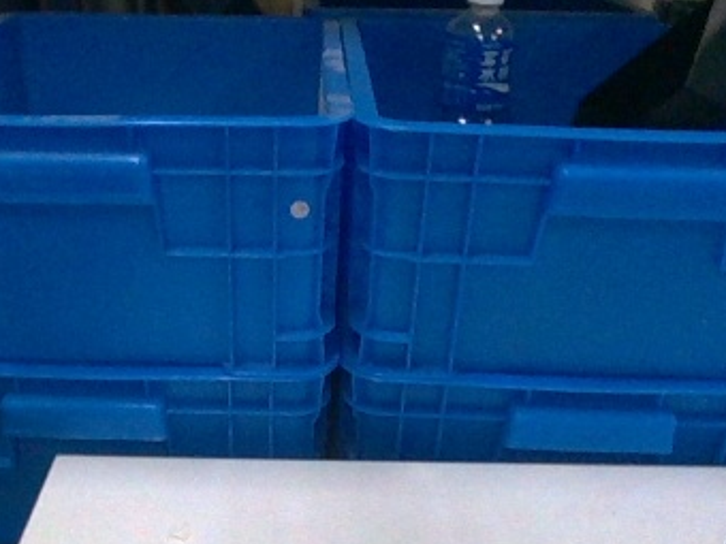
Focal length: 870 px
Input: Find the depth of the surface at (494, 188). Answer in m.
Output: 0.491
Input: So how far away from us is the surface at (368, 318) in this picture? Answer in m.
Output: 0.529
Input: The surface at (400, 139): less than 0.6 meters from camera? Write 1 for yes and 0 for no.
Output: 1
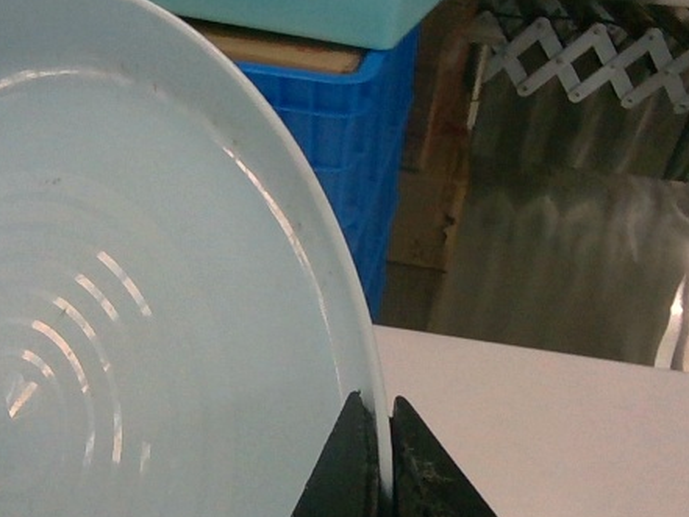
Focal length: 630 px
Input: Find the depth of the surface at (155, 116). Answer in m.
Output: 0.121
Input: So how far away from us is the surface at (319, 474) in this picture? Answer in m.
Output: 0.078
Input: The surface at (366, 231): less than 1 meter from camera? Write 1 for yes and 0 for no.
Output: 1
